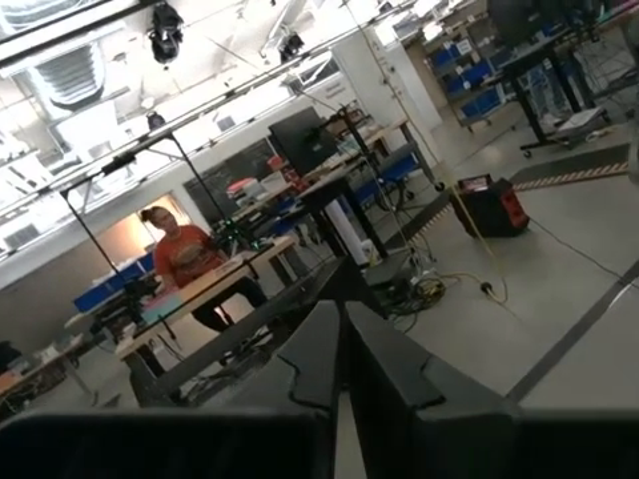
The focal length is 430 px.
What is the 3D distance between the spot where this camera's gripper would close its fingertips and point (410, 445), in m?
0.051

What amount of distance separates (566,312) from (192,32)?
3.819 metres

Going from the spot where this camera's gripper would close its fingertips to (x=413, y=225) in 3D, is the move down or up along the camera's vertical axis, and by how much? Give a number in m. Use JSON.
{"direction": "up", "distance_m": 0.156}

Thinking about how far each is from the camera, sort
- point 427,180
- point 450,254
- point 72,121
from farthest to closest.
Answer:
point 427,180
point 72,121
point 450,254

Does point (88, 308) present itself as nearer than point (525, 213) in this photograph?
No

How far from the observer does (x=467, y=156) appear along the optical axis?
539.1 cm

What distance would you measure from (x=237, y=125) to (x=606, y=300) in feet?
13.350

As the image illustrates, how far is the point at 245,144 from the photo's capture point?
4.977 meters

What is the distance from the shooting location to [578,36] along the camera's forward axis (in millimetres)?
3866

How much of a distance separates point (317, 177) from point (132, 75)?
2.082m

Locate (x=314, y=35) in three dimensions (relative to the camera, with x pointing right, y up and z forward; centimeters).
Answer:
(-5.9, 233.8, 493.9)

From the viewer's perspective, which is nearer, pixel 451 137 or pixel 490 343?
pixel 490 343

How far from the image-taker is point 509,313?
2.237 meters

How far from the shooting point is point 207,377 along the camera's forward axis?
2.825 m

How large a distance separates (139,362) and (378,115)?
390.8 cm

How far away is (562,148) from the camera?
13.302 feet

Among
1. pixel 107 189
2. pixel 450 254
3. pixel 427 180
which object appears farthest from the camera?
pixel 427 180

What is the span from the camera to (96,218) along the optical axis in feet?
14.168

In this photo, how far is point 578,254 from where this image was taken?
237.2 cm

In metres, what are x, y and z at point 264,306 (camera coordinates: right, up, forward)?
(-0.332, -0.400, 2.557)

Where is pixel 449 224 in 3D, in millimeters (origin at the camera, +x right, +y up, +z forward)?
(1150, 136, 3890)

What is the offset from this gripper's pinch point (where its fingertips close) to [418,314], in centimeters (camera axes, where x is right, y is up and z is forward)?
(61.3, -45.3, 262.1)

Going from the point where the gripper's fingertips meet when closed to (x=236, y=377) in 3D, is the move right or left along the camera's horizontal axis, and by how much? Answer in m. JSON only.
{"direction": "left", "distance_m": 0.547}

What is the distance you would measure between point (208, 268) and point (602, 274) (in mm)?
2328

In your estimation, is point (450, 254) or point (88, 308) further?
point (88, 308)

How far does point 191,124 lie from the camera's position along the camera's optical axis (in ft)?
15.603

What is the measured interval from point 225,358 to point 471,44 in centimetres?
433.3
